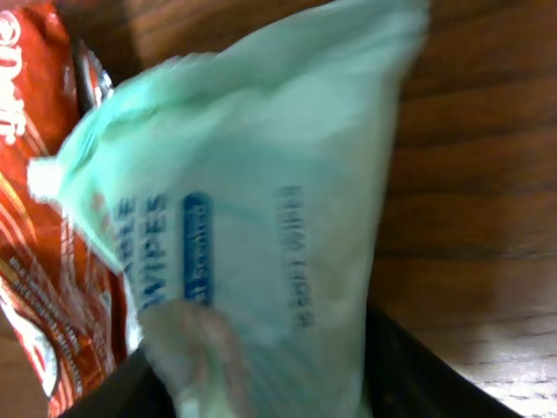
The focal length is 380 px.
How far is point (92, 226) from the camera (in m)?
0.075
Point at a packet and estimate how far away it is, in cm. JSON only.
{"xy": [214, 178], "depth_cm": 6.8}
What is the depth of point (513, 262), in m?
0.081
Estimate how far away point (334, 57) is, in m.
0.073
